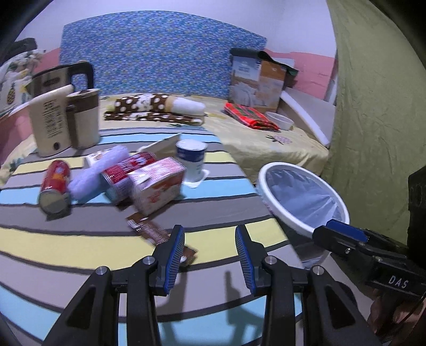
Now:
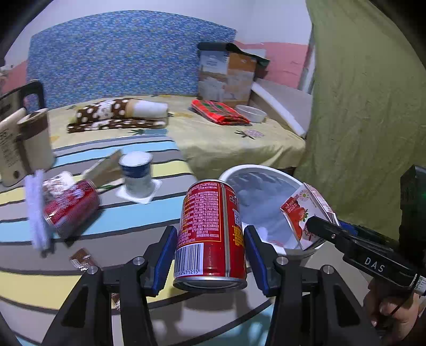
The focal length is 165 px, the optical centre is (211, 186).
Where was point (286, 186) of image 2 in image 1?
[313, 186]
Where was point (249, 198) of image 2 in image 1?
[280, 194]
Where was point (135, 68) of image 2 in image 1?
[169, 67]
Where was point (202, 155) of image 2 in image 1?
[236, 154]
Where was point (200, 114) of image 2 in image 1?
[233, 116]
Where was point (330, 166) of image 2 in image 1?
[350, 176]
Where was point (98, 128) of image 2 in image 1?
[136, 118]
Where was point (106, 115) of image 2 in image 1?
[145, 108]
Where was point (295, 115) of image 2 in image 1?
[321, 126]
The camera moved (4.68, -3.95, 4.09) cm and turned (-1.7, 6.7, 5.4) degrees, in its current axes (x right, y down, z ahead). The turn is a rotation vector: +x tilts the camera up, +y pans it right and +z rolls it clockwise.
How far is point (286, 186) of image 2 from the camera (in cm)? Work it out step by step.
In image 1: (313, 186)
Lens distortion: too large to triangulate
Depth by eye ≈ 38.0 cm
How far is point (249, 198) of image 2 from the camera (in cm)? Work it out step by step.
In image 1: (280, 194)
Lens distortion: too large to triangulate
Depth by eye ≈ 41.2 cm
